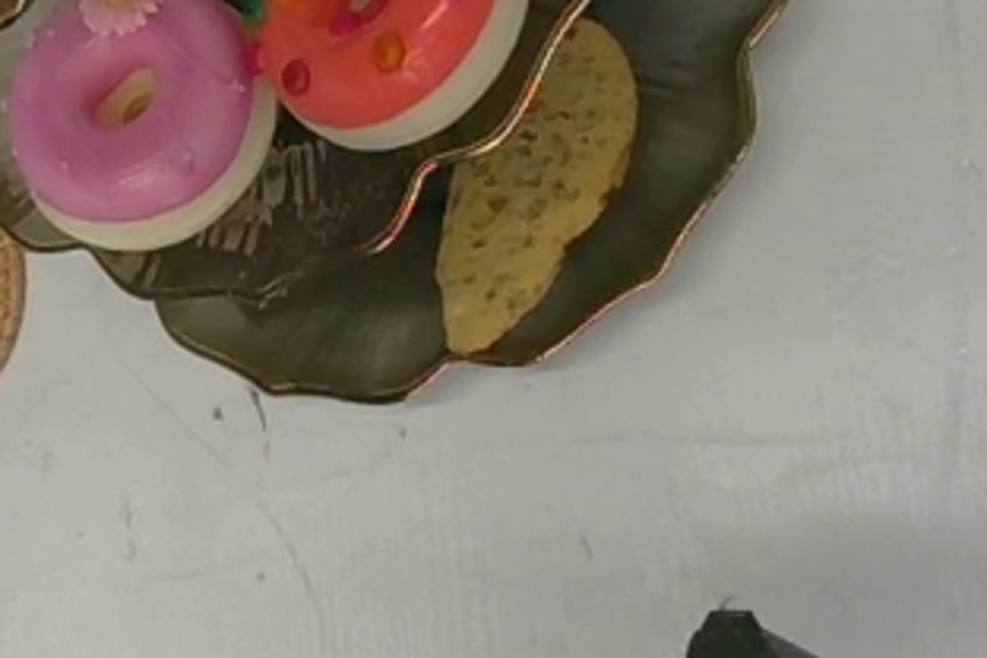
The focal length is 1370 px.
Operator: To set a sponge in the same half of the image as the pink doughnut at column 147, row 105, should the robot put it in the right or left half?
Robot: left
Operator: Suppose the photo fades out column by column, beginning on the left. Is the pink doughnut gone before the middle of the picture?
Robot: yes
